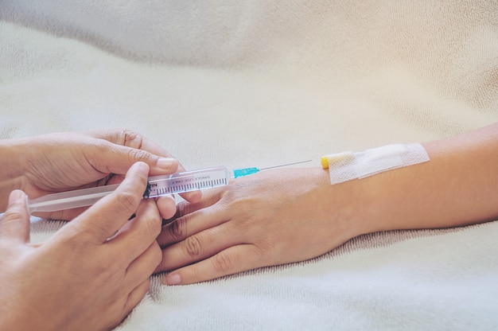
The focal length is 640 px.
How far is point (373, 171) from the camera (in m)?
0.366
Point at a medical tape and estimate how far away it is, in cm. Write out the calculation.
Position in the image: (372, 161)
Edges: (324, 168), (426, 152)
Size in the image = sqrt((426 - 324)**2 + (168 - 152)**2) = 103 px
Physical size ~ 6.0 cm
Distance = focal length * physical size / size in the image = 640 * 6.0 / 103 = 37.3 cm
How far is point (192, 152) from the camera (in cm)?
42.9
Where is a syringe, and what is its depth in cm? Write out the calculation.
Position in the image: (150, 191)
Edges: (29, 205), (310, 160)
Size in the image = sqrt((310 - 29)**2 + (205 - 160)**2) = 285 px
Physical size ~ 16.5 cm
Distance = focal length * physical size / size in the image = 640 * 16.5 / 285 = 37.1 cm
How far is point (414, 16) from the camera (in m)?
0.443
